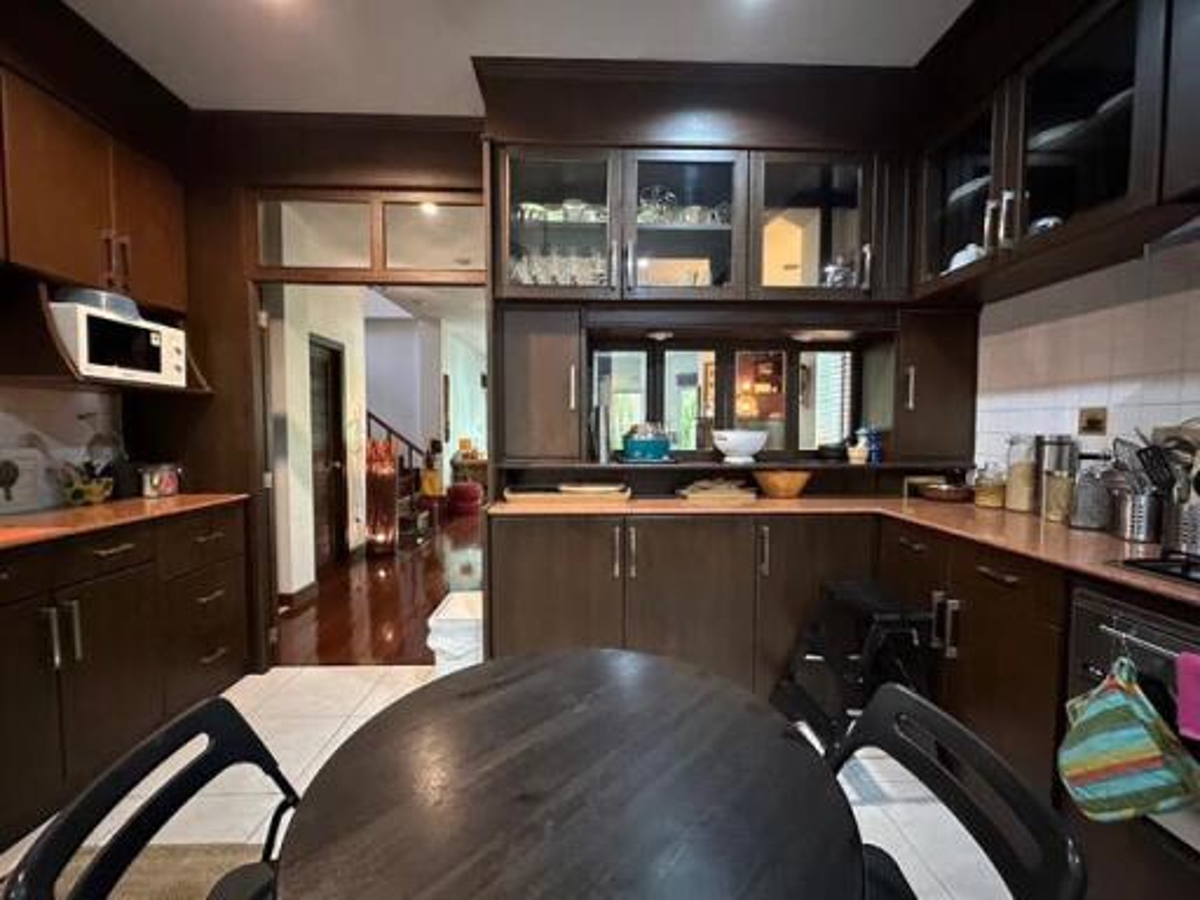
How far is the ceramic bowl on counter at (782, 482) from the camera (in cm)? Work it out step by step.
Edges: (753, 476), (811, 476)
Actual span ≈ 28.4 cm
Apparent span = 811 - 753 = 58 px
Focal length ≈ 570 px
Depth = focal length · actual span / apparent span = 570 · 28.4 / 58 = 279.1 cm
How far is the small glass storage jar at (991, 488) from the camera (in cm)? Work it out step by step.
Edges: (989, 463), (989, 508)
Actual span ≈ 19.8 cm
Apparent span = 508 - 463 = 45 px
Depth = focal length · actual span / apparent span = 570 · 19.8 / 45 = 250.8 cm
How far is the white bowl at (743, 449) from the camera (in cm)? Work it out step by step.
Edges: (713, 441), (767, 441)
Actual span ≈ 26.9 cm
Apparent span = 767 - 713 = 54 px
Depth = focal length · actual span / apparent span = 570 · 26.9 / 54 = 283.9 cm
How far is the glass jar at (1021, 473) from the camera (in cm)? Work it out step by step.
Edges: (1022, 434), (1020, 512)
Actual span ≈ 31.9 cm
Apparent span = √((1022 - 1020)² + (512 - 434)²) = 78 px
Depth = focal length · actual span / apparent span = 570 · 31.9 / 78 = 233.1 cm
